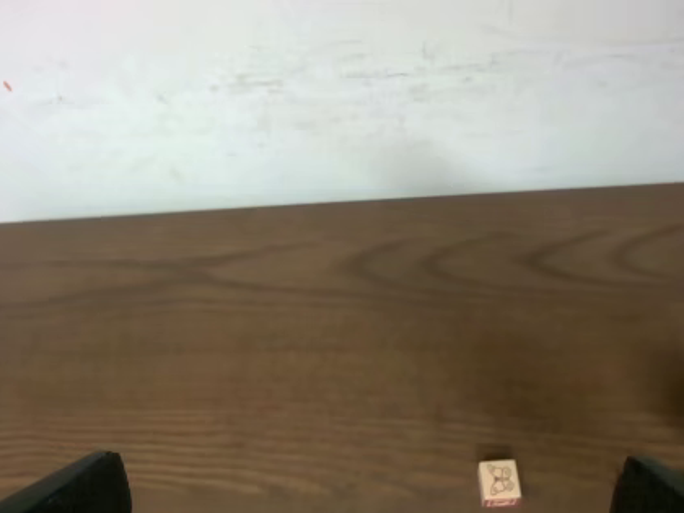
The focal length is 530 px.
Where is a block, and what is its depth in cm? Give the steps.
Location: (497, 471)
Endpoints: (497, 462), (501, 505)
Apparent size = √((501 − 497)² + (505 − 462)²) = 43 px
Physical size ≈ 3.4 cm
Distance = focal length × physical size / apparent size = 530 × 3.4 / 43 = 41.9 cm
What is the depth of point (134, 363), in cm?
57.5
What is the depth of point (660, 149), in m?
0.609
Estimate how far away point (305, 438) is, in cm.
50.4
